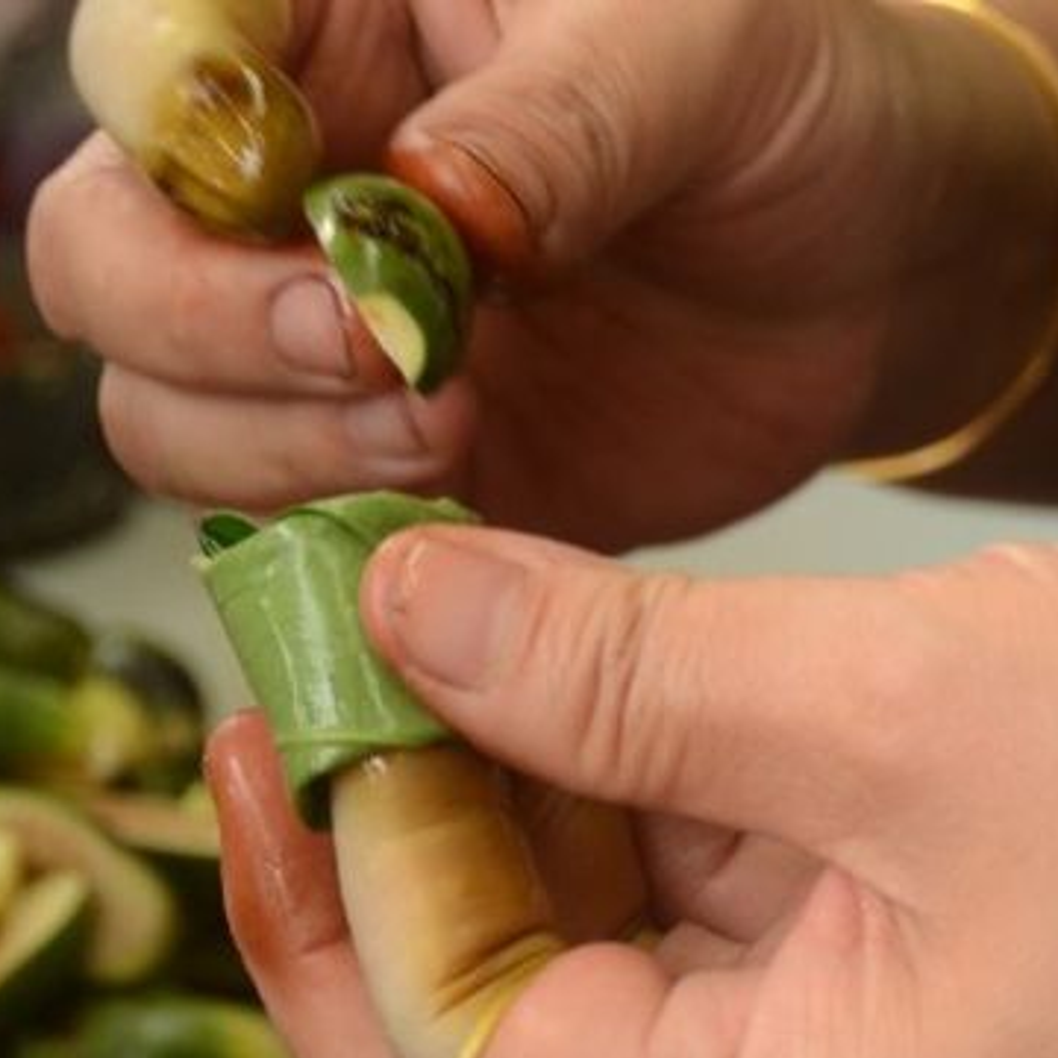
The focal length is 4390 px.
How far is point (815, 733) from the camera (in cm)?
45.0
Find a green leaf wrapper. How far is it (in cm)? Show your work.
Position in the image: (318, 633)
Edges: (310, 504), (324, 824)
Apparent span = sqrt((324 - 310)^2 + (824 - 504)^2) = 320 px
Actual span: about 3.5 cm
Depth = focal length * actual span / apparent span = 4390 * 3.5 / 320 = 48.0 cm
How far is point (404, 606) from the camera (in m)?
0.463
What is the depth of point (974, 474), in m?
0.690
